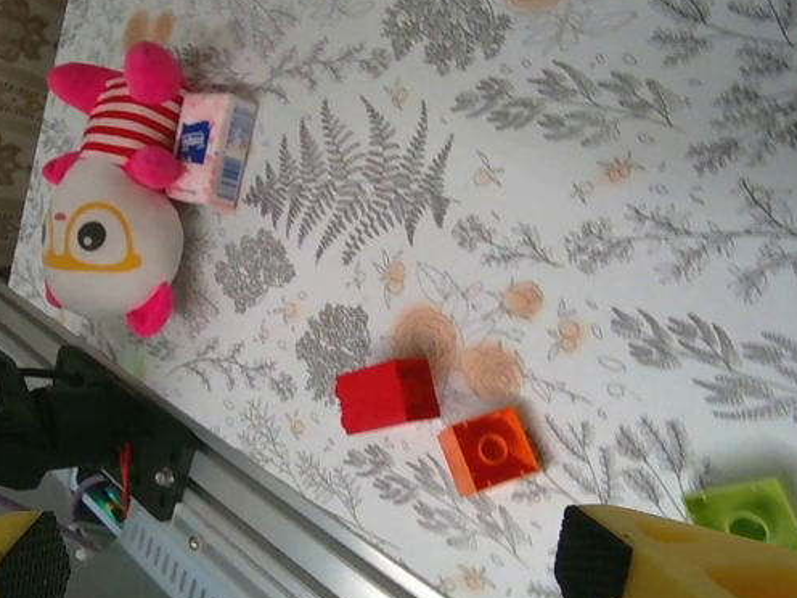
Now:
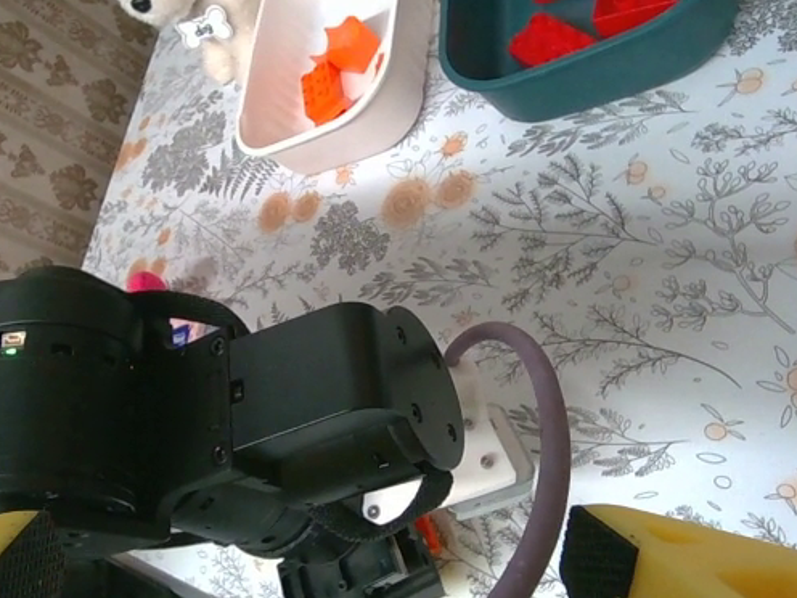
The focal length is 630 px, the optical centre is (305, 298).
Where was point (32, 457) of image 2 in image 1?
moved
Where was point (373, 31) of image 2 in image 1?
out of view
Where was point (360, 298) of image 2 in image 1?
[455, 113]
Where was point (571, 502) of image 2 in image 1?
[737, 456]
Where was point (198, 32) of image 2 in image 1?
out of view
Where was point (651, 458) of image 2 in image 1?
out of view
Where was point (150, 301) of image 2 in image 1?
moved
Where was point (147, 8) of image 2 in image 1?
out of view
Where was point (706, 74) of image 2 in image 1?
out of view
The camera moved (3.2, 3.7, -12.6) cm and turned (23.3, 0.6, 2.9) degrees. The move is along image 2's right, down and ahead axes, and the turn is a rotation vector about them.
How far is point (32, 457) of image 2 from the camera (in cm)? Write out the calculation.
Match in image 1: it moved, so can't triangulate
Estimated depth ≈ 16.0 cm
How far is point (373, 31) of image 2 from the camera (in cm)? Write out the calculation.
Match in image 1: out of view, so can't triangulate
Estimated depth ≈ 56.1 cm
